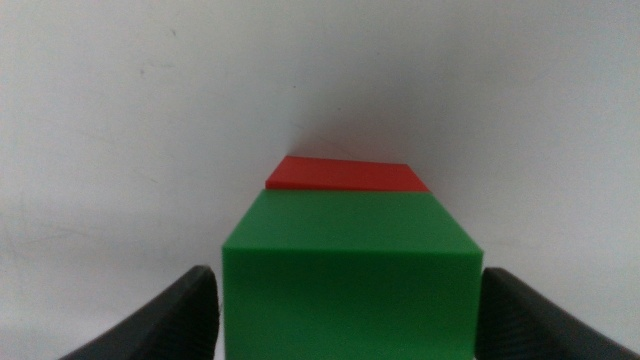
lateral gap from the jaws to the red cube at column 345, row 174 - right 0.2 cm
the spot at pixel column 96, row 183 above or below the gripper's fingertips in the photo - above
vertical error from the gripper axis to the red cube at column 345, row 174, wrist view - up 1.6 cm
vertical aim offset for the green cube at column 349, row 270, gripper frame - up 1.6 cm
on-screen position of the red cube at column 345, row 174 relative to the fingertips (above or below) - above
